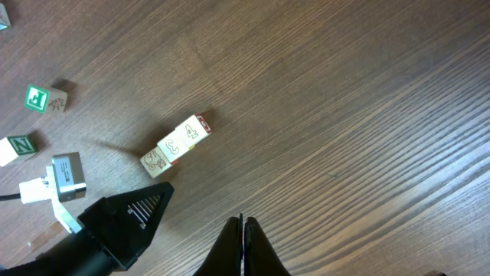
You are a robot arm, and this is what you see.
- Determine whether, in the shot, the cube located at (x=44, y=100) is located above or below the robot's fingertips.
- The cube located at (x=44, y=100) appears above the robot's fingertips in the shot.
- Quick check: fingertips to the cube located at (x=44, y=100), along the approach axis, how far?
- About 22.8 centimeters along the axis.
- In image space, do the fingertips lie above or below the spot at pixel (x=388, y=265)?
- In the image, the fingertips are above the spot at pixel (x=388, y=265).
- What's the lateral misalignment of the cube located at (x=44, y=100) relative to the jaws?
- Probably 25.2 centimeters to the left.
